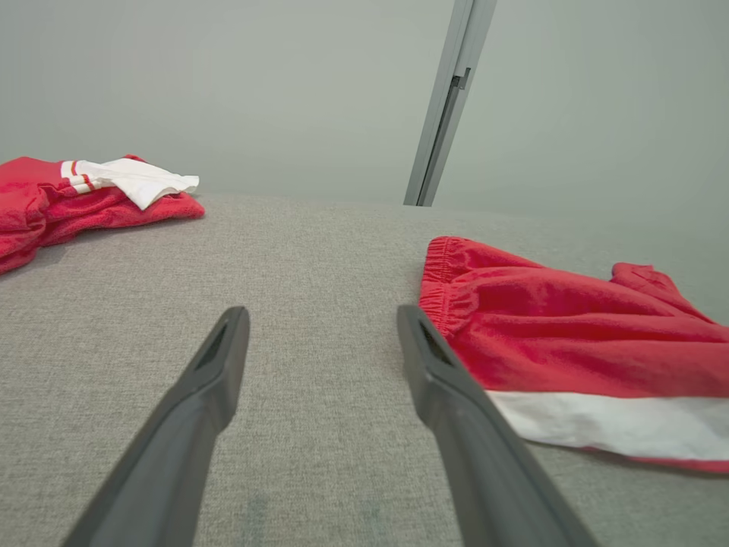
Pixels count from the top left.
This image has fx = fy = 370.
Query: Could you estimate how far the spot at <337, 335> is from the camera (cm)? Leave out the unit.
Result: 23.2
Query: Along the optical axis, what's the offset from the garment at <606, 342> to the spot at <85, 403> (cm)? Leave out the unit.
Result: -4.5
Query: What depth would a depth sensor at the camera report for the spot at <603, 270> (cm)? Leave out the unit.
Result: 37.9
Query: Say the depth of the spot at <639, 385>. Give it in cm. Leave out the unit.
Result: 20.2
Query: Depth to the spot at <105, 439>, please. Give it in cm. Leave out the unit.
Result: 15.4
